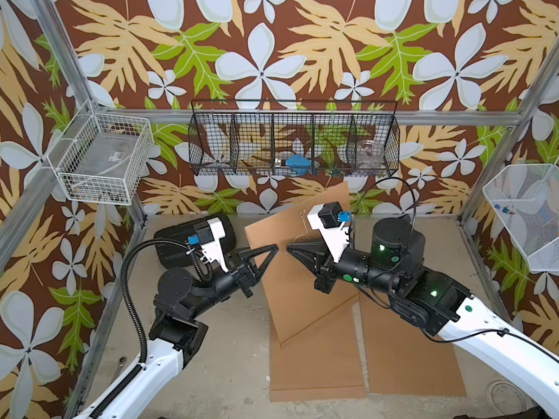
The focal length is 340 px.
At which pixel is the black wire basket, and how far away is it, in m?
(277, 138), 0.991 m
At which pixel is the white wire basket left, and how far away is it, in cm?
(113, 153), 88.5 cm
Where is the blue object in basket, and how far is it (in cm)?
(298, 164), 95.8 cm
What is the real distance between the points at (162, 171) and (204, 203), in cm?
18.4
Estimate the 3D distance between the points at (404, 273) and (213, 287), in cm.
32.5
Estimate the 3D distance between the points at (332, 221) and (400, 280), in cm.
13.6
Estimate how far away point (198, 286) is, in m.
0.574
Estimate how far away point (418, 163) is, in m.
1.105
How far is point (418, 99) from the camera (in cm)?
93.0
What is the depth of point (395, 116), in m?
0.924
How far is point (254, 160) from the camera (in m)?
1.113
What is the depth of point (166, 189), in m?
1.181
